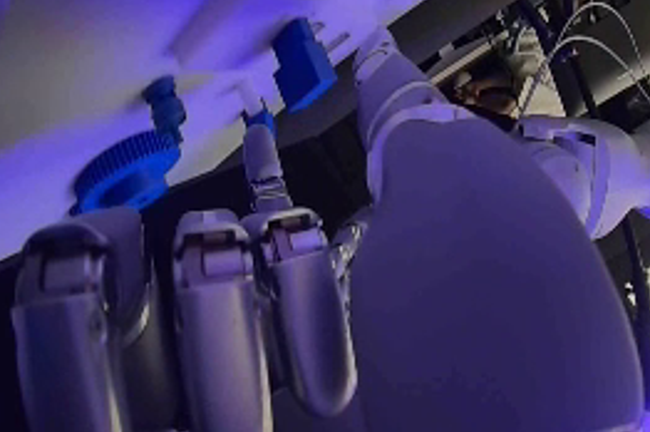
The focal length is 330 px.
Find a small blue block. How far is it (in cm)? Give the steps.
Position in the image: (303, 73)
Edges: (276, 75), (324, 51)
Apparent size = sqrt((324 - 276)^2 + (75 - 51)^2) = 54 px
Real size ≈ 2.2 cm
Depth = focal length * real size / apparent size = 330 * 2.2 / 54 = 13.4 cm
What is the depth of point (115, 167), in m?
0.134
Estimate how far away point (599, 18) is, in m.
1.097
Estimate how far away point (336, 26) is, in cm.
16.7
